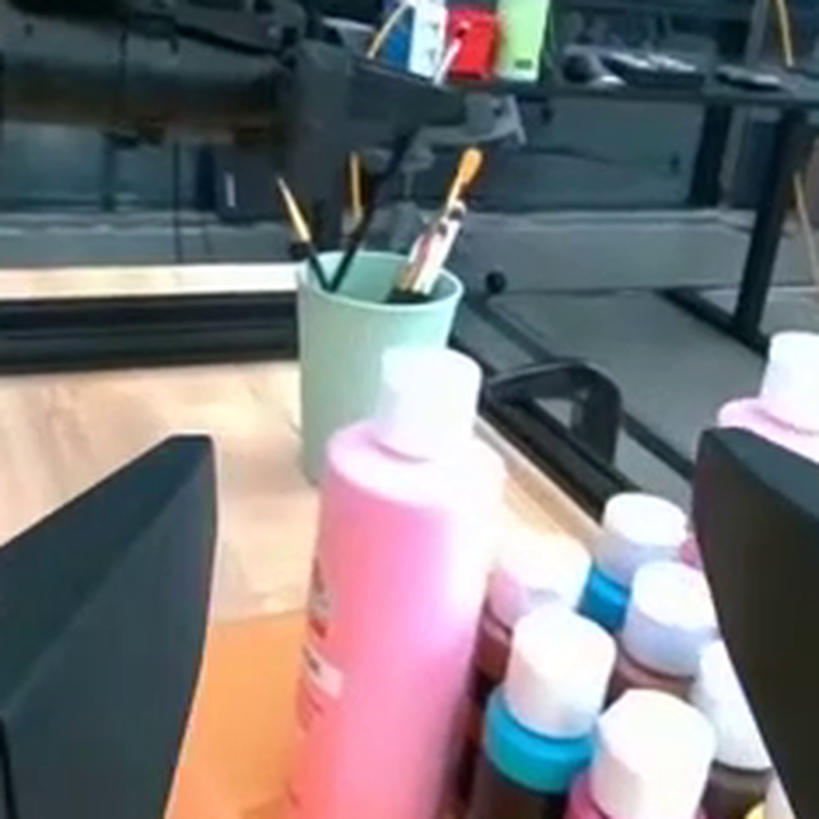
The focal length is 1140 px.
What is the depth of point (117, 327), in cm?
70.4
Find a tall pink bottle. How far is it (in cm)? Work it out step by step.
Pixel: (400, 628)
Endpoints: (311, 638), (470, 661)
Span in pixels = √((470 - 311)² + (661 - 638)²) = 161 px
Physical span ≈ 4.5 cm
Distance = focal length · physical span / span in pixels = 1140 · 4.5 / 161 = 31.9 cm
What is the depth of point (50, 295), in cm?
74.5
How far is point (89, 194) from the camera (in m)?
3.608
